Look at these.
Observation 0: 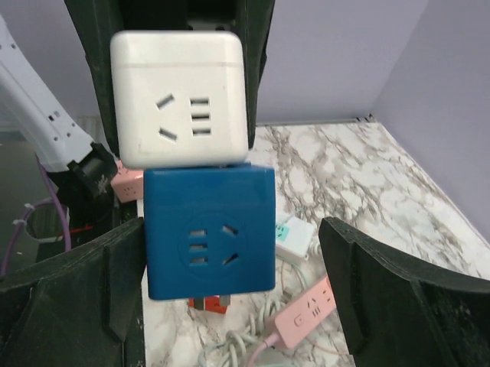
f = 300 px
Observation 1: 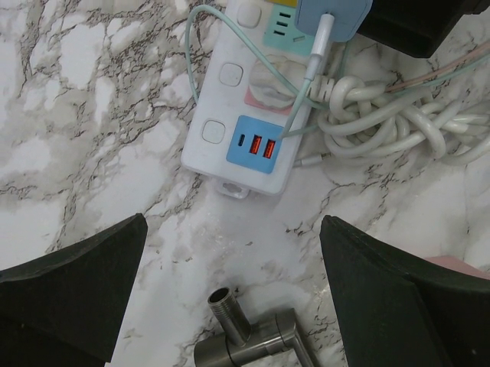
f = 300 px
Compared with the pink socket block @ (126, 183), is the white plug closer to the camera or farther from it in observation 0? closer
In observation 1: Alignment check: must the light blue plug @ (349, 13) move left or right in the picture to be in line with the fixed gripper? left
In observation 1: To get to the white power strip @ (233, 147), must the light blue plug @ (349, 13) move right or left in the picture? left
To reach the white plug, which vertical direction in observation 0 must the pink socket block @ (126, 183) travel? up
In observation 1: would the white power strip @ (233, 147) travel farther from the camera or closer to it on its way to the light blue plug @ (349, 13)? closer
